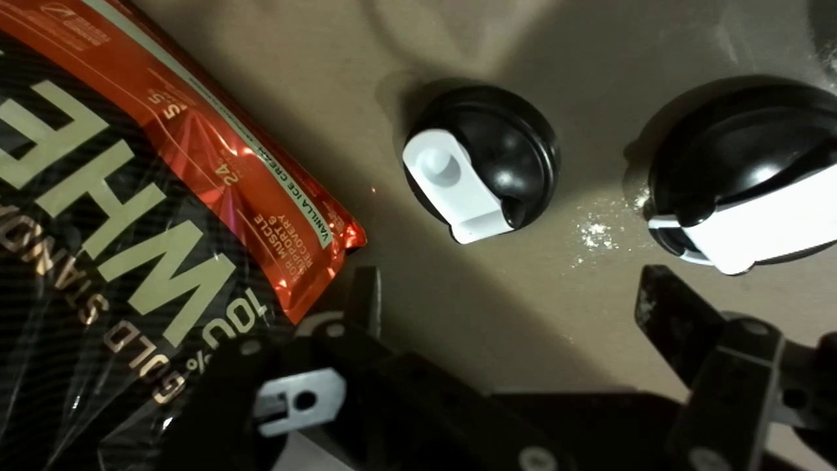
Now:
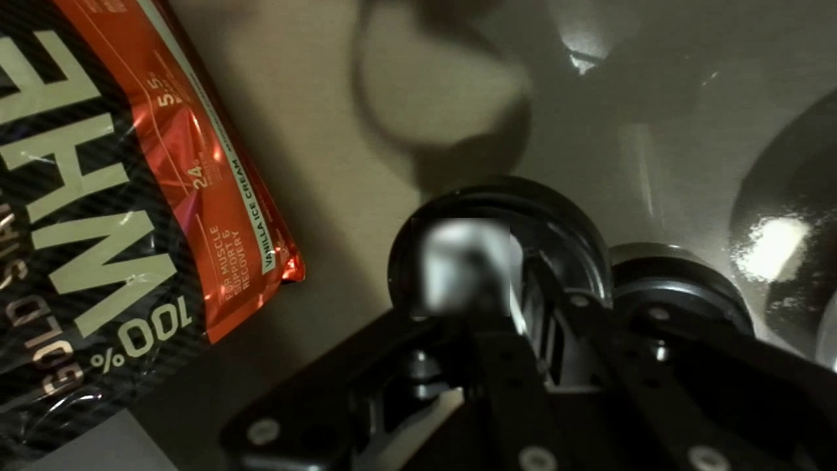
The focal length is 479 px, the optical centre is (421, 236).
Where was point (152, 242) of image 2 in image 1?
[206, 246]
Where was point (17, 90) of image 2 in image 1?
[34, 144]
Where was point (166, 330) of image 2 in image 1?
[244, 322]
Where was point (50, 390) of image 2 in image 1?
[159, 399]
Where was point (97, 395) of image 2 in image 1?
hidden
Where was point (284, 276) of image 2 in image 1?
[347, 244]
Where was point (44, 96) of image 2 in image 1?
[60, 142]
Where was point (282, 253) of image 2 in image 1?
[337, 223]
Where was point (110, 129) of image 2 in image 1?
[130, 154]
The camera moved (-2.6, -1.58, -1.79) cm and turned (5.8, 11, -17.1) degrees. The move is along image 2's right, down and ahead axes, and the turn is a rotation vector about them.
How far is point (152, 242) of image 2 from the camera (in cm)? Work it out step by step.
In image 1: (206, 246)
Lens distortion: small
With the camera's turn undone = (206, 246) rotated by (-5.8, -11, 17.1) degrees = (85, 212)
Parallax in x = 85 - 152 = -67 px
Pixels from centre = 85 - 421 = -336 px
Depth = (focal length × move right - pixels from centre × move ahead) / parallax = (479 × (-2.6) - (-336) × (-1.79)) / (-67) = (-1245.4 - 601.44) / (-67) = -1846.84 / (-67) = 27.6 cm
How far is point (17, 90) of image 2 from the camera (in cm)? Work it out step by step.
In image 1: (34, 144)
Lens distortion: small
With the camera's turn undone = (34, 144) rotated by (-5.8, -11, 17.1) degrees = (-83, 38)
Parallax in x = -83 - 17 = -100 px
Pixels from centre = -83 - 421 = -504 px
Depth = (focal length × move right - pixels from centre × move ahead) / parallax = (479 × (-2.6) - (-504) × (-1.79)) / (-100) = (-1245.4 - 902.16) / (-100) = -2147.56 / (-100) = 21.5 cm
